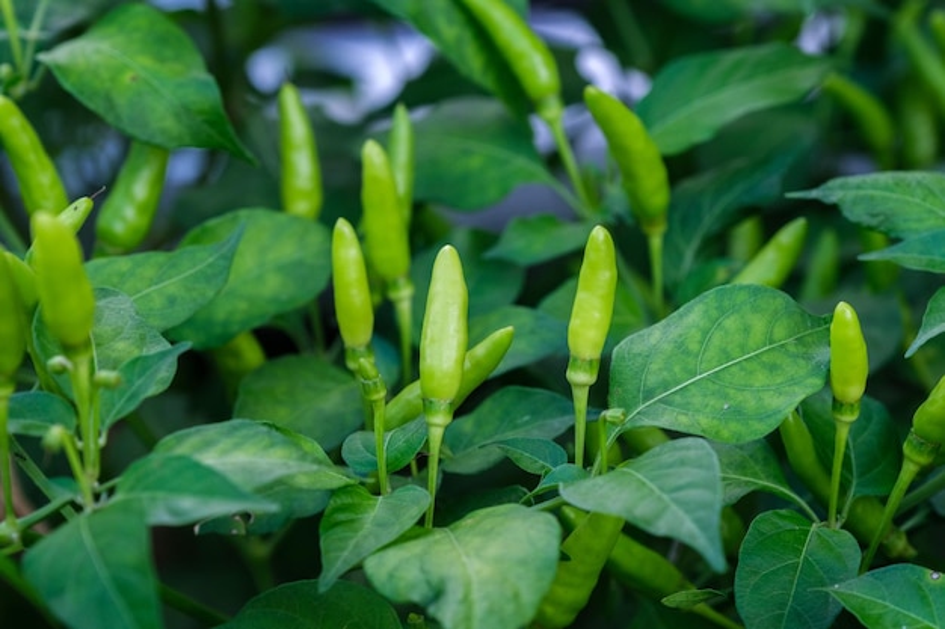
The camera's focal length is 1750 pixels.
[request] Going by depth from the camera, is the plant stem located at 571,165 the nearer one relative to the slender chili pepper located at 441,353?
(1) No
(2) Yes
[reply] 1
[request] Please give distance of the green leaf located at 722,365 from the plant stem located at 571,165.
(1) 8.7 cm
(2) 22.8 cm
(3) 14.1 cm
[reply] 3
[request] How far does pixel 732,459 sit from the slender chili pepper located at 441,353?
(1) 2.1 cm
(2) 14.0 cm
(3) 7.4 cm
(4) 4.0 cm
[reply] 3
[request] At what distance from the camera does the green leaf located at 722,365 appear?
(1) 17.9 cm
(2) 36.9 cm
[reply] 2
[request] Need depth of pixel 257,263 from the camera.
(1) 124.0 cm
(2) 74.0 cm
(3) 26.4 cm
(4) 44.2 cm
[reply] 4
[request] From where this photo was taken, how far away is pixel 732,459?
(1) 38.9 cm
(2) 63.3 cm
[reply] 1
